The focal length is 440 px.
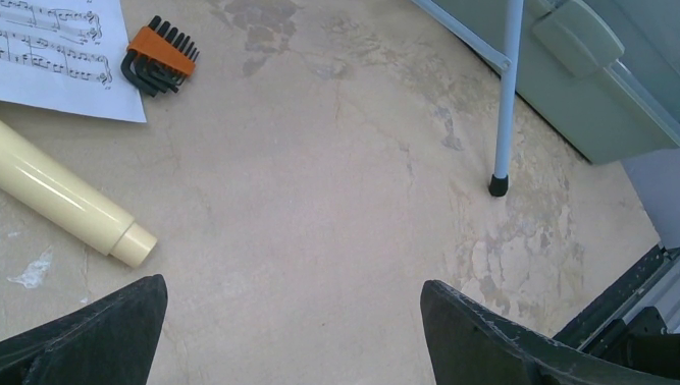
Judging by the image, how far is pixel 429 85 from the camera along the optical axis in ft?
1.756

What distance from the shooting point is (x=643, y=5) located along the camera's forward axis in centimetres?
49.4

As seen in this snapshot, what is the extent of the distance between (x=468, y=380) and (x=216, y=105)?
0.326 m

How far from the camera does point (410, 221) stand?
1.460 feet

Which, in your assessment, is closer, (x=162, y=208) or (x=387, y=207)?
(x=162, y=208)

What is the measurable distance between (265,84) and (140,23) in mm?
116

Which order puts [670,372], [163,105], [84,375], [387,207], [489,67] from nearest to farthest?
[84,375]
[163,105]
[387,207]
[670,372]
[489,67]

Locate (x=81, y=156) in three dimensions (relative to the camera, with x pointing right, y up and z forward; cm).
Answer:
(-18.4, 2.6, 30.3)

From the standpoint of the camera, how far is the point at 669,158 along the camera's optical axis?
2.372 feet

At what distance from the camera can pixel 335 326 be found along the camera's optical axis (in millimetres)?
362

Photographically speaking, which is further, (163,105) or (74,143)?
(163,105)

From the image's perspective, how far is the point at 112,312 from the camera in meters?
0.103

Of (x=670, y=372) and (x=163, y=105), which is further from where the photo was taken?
(x=670, y=372)

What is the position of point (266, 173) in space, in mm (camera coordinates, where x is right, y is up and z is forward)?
(-64, 16, 377)

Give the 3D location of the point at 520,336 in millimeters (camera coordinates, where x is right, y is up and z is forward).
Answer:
(38, -31, 94)

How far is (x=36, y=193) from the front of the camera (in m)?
0.256

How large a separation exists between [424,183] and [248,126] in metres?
0.198

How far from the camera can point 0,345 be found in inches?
3.18

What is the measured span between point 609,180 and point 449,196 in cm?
34.5

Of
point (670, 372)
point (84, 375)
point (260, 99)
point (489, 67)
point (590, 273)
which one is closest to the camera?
point (84, 375)

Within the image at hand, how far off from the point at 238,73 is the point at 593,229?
0.513 meters

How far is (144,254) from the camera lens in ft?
0.917

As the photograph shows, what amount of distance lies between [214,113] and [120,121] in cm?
7.6
